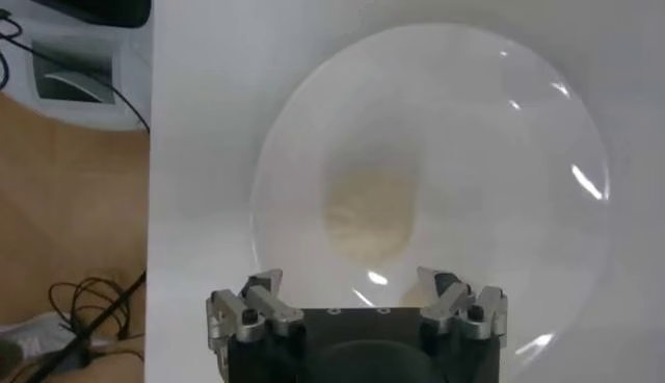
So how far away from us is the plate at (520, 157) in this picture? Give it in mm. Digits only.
305
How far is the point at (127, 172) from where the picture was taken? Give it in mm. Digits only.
990
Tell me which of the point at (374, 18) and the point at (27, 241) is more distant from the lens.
point at (27, 241)
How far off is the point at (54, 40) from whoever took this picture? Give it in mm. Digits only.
731
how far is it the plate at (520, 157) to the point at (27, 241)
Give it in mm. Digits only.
1280
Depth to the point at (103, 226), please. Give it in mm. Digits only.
999
